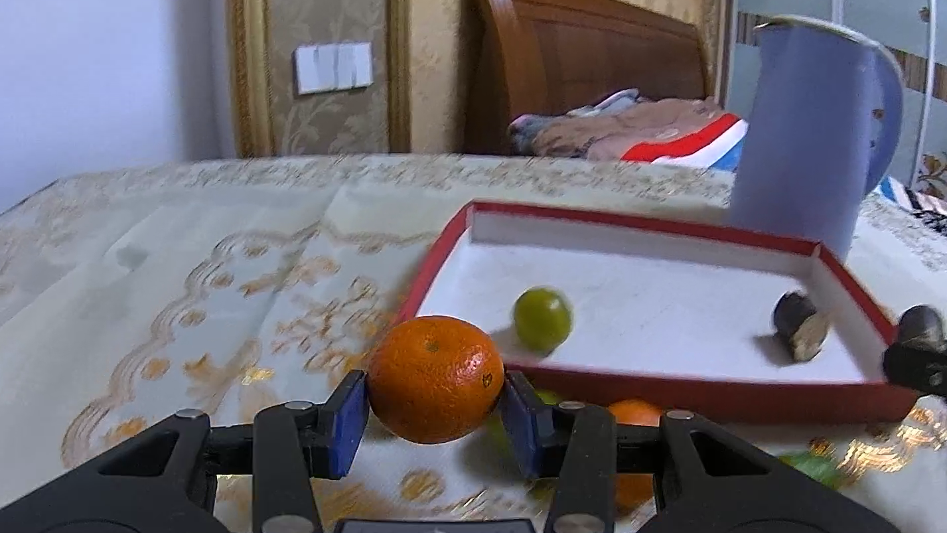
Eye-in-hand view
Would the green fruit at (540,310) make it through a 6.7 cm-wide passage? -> yes
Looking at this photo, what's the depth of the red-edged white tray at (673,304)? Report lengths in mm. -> ~317 mm
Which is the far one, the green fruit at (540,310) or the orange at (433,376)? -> the green fruit
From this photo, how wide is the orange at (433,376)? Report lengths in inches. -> ~1.5 in
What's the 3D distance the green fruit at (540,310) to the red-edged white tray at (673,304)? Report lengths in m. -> ~0.121 m
